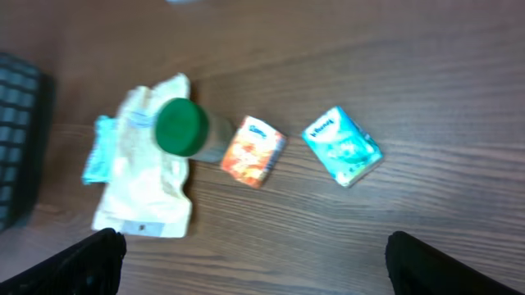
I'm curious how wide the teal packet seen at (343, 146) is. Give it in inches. 3 inches
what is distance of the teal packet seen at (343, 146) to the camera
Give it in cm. 27 centimeters
